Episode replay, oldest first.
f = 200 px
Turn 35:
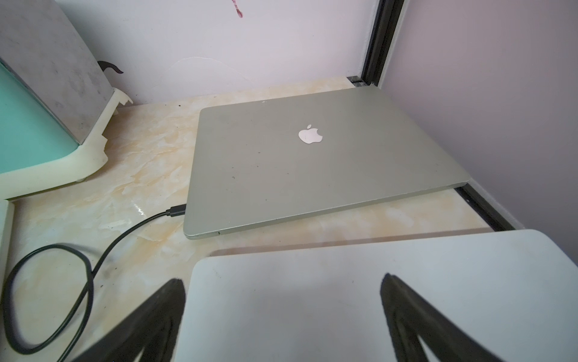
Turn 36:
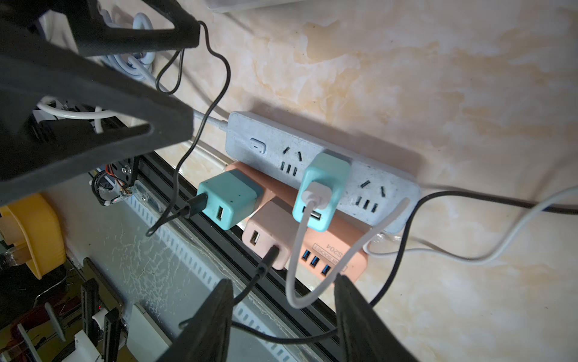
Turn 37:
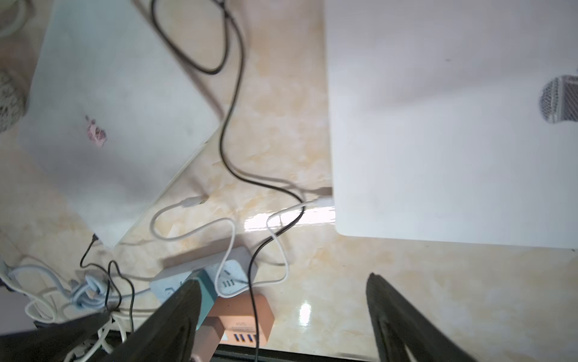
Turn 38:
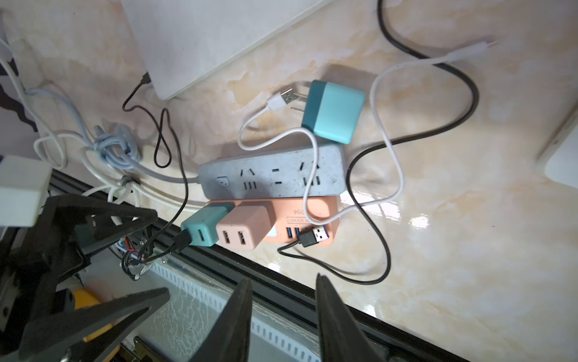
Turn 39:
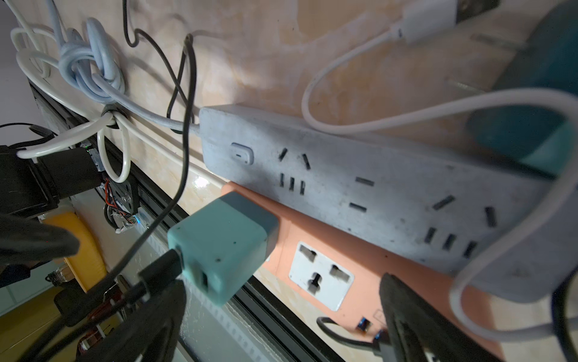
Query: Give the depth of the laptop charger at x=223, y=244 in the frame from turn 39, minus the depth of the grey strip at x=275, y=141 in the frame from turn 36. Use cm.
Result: -8 centimeters
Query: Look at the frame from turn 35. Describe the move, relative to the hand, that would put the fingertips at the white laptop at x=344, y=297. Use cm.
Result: right by 5 centimeters, down by 6 centimeters, forward by 4 centimeters
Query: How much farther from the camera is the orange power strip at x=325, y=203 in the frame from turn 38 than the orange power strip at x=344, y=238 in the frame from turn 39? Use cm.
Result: 8 centimeters
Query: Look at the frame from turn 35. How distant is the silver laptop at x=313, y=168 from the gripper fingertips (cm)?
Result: approximately 17 centimeters
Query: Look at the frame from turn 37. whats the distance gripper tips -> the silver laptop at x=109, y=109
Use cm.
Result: approximately 28 centimeters
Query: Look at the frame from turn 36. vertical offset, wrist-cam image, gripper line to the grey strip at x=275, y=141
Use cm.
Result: up by 3 centimeters
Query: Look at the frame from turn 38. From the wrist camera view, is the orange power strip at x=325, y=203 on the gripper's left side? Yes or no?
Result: no
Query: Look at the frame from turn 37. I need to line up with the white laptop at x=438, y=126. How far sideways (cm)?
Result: right by 12 centimeters
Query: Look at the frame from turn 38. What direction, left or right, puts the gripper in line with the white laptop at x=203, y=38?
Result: left
